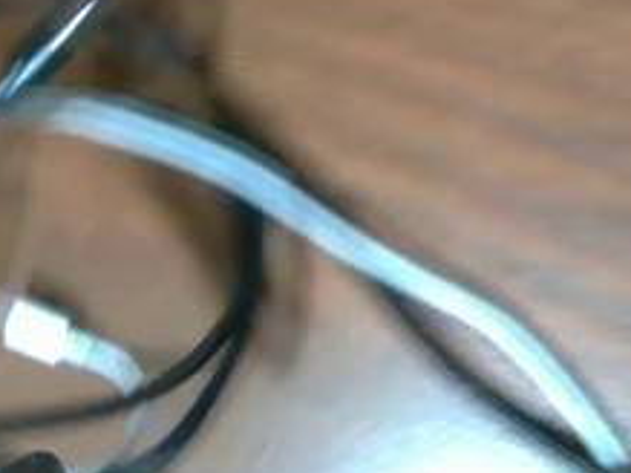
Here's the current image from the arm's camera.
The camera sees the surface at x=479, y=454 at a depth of 9 in.
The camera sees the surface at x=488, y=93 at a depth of 8 in.
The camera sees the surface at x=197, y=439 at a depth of 10 in.
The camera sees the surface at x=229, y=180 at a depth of 10 in.
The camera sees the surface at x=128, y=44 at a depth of 10 in.
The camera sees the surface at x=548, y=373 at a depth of 8 in.
